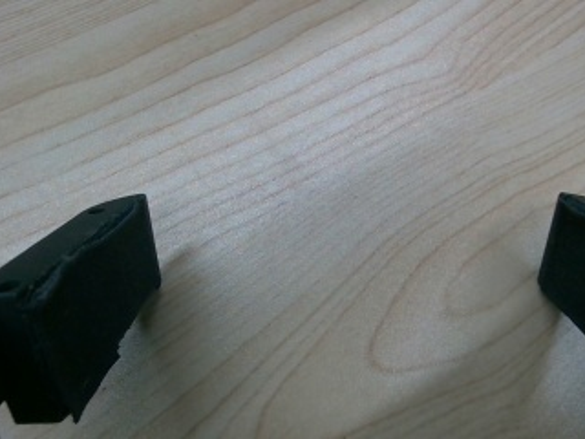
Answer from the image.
(1) Between the surface at (520, 35) and the surface at (189, 300), which is further from where the shot was taken?
Solution: surface at (520, 35)
(2) Which is closer: the surface at (8, 271), the surface at (225, 154)?
Solution: surface at (8, 271)
(3) Work out how far the surface at (280, 207) is from the camera's viewpoint. [millimetres] Leave out the unit.
Solution: 103
(4) Where along the depth axis is the surface at (509, 182), counting from the camera, in millimetres? Leave out the unit.
Solution: 102
(5) Can you tell how far the surface at (573, 110) is from the camera, in millimetres? Leave out the unit.
Solution: 110
(6) How far apart are the surface at (573, 110) and the surface at (8, 271) in real space, point to point, in millimetres? Leave out the unit.
Solution: 139
